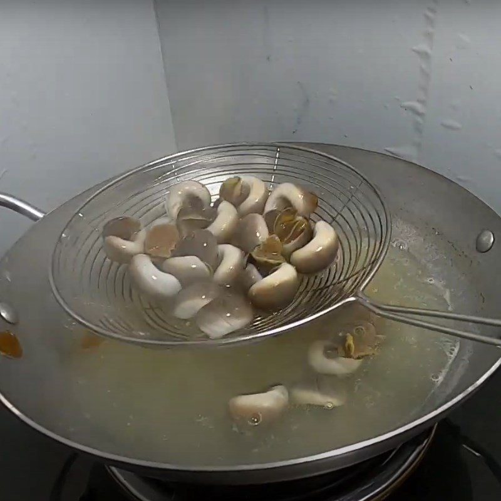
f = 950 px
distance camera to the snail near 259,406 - 0.485 meters
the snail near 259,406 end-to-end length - 0.031 meters
